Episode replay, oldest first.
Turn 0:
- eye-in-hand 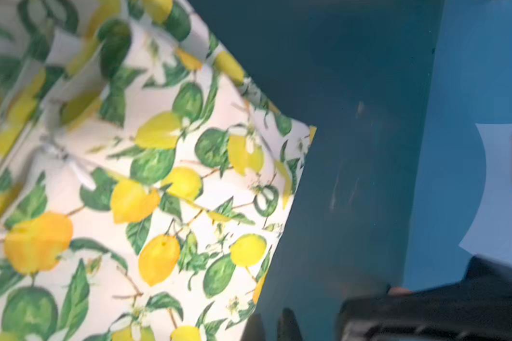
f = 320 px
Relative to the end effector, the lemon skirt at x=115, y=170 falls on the left.
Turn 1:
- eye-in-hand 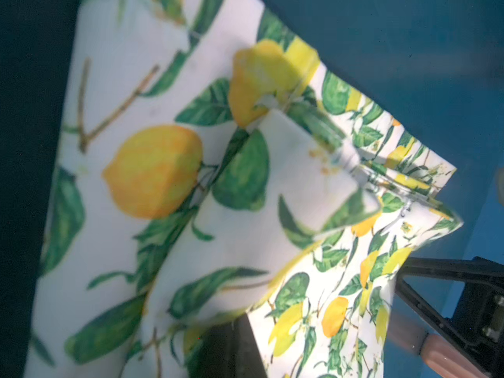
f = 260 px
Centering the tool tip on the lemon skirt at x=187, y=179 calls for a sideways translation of 13 mm left.
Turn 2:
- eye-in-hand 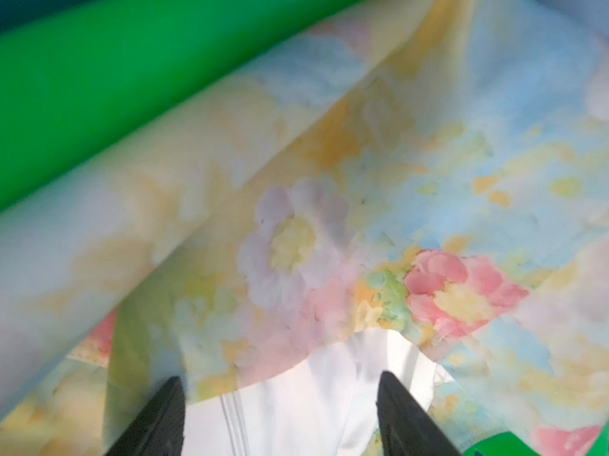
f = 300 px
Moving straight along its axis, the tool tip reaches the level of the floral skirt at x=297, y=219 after 39 mm.
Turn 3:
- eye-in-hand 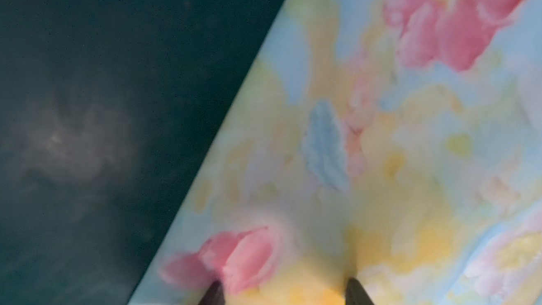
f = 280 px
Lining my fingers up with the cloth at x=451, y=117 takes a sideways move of 51 mm right.
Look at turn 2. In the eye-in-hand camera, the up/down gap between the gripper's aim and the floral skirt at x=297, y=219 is 33 mm up.
